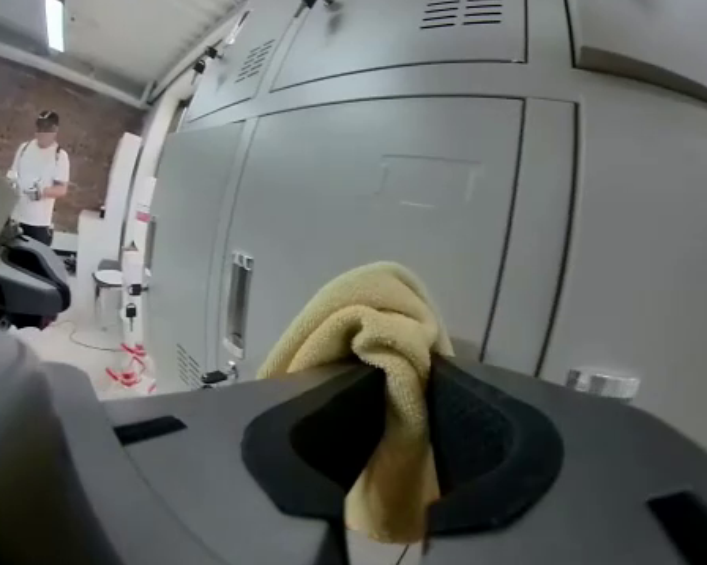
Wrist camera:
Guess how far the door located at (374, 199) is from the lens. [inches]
5.9 inches

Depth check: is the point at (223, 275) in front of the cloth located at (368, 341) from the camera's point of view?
no

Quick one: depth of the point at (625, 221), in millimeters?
69 millimeters

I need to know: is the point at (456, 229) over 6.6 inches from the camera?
no

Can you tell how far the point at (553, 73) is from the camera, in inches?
3.0 inches

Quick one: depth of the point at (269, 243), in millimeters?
213 millimeters

